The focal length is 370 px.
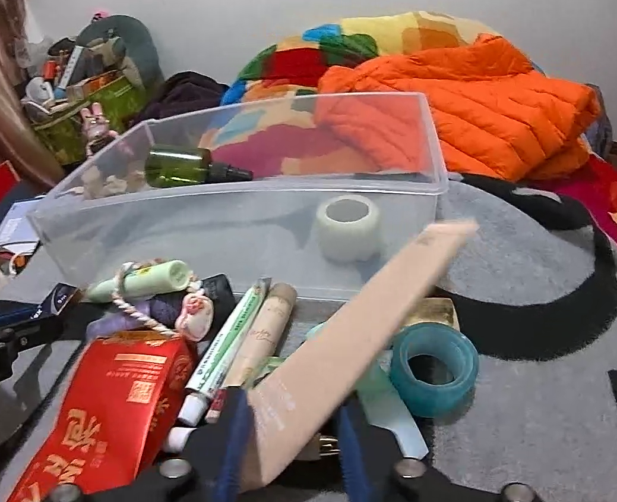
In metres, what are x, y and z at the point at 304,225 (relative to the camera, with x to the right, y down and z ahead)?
(-0.002, -0.012, 0.167)

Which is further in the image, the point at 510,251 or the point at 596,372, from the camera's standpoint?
the point at 510,251

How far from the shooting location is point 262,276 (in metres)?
0.194

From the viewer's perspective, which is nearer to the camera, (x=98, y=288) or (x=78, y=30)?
(x=98, y=288)

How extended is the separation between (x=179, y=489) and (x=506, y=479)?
0.122 metres

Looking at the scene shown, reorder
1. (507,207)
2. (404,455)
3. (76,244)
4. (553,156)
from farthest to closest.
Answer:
(553,156)
(507,207)
(76,244)
(404,455)

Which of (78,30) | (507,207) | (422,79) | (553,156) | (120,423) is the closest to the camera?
(120,423)

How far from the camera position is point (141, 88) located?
1605 millimetres

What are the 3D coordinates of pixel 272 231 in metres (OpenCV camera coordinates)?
(-0.017, -0.009, 0.173)

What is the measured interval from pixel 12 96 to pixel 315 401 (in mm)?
2232

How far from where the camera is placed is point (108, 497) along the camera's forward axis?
60 millimetres

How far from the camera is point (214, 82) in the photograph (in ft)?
3.549

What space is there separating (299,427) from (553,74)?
6.472 ft

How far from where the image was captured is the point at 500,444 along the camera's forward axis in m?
0.121

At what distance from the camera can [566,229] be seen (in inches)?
8.35

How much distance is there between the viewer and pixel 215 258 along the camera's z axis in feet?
0.634

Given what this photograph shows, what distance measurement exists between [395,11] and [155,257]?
1.687 metres

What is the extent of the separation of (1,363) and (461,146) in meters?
0.513

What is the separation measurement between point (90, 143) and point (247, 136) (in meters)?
1.049

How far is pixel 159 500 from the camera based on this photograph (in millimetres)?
58

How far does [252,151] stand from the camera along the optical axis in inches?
12.42

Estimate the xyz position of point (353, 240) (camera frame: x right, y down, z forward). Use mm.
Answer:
(20, -5, 167)
